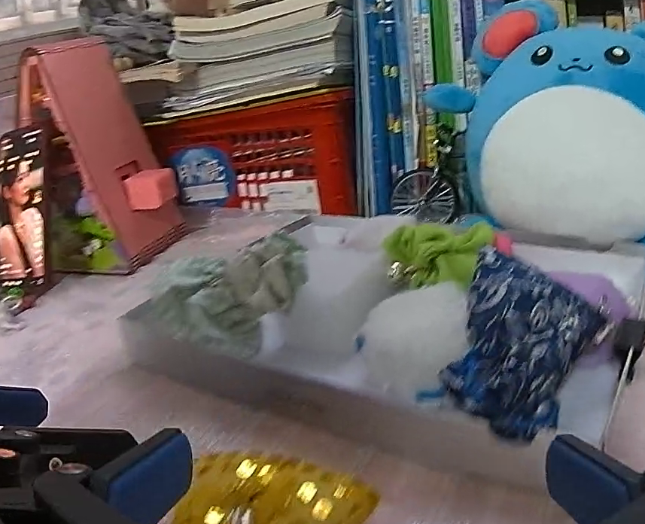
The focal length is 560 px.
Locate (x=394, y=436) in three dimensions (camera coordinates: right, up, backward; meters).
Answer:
(0.032, -0.078, -0.243)

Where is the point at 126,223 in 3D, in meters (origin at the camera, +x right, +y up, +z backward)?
(-0.198, 0.041, -0.541)

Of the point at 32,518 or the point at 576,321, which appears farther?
the point at 576,321

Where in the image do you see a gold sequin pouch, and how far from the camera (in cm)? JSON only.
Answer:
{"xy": [277, 517], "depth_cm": 18.6}

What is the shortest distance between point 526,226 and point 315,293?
17.9cm

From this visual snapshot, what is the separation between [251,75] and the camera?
54.8 centimetres

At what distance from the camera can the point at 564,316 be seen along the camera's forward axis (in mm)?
245

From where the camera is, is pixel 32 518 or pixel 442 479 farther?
pixel 442 479

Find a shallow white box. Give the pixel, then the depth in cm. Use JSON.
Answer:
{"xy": [381, 416], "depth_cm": 24.2}

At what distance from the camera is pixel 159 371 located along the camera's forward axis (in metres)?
0.344

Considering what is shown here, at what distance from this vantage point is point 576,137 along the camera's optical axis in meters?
0.350

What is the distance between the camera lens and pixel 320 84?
51.4 cm

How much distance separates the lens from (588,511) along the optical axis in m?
0.098

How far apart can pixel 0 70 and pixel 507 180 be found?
608mm

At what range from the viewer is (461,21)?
49.0 centimetres

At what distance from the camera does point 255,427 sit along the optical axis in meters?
0.286

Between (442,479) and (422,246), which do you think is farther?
(422,246)

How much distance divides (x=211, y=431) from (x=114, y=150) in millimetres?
367

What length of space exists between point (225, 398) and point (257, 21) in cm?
38.3

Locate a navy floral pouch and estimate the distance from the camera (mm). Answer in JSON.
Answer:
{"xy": [521, 330], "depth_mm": 240}
